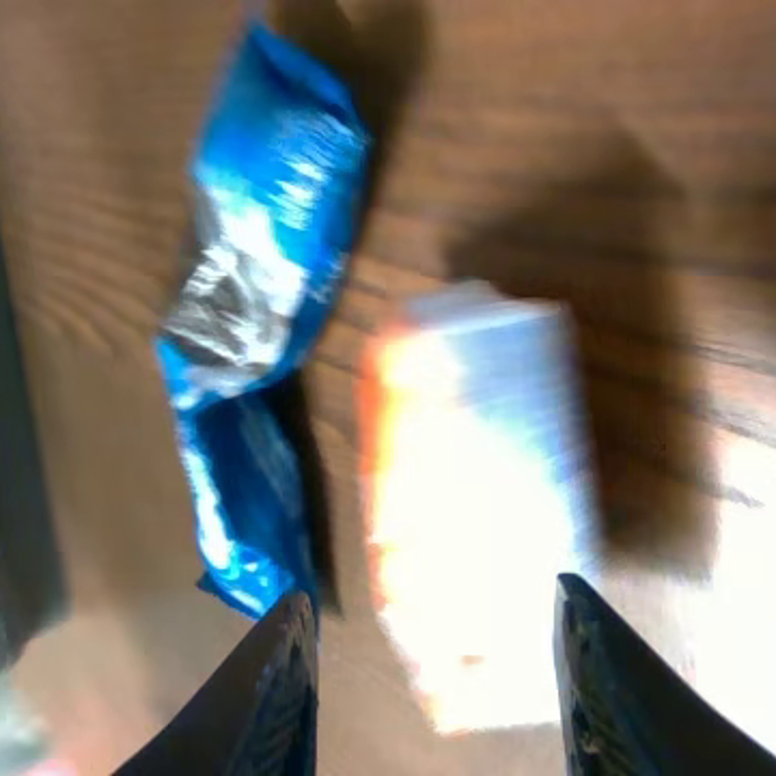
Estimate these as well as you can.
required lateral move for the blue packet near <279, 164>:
left
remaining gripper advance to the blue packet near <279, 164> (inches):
3
